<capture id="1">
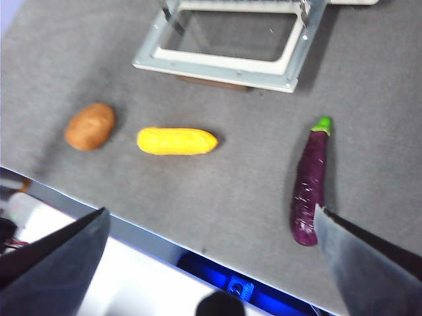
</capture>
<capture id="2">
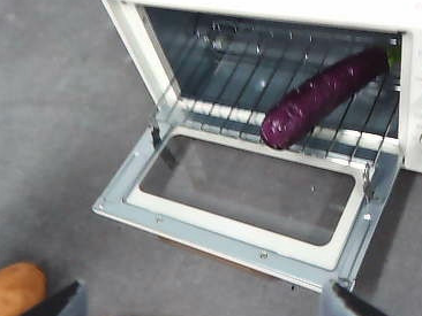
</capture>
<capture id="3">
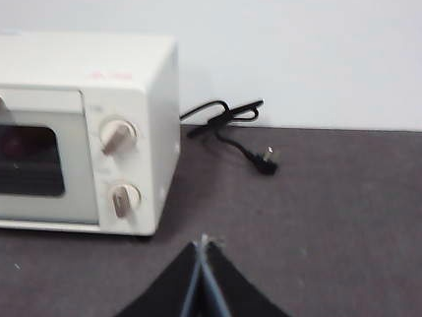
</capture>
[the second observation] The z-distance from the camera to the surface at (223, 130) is 583 mm.
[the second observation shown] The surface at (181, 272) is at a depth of 537 mm.
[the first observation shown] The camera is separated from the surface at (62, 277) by 93 mm.
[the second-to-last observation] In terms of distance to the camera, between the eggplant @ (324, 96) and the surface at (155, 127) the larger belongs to the surface at (155, 127).
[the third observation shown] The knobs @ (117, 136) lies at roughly 429 mm from the camera.
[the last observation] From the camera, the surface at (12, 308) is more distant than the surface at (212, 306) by 330 mm.
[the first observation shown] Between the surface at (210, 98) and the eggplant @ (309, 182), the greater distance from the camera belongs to the surface at (210, 98).
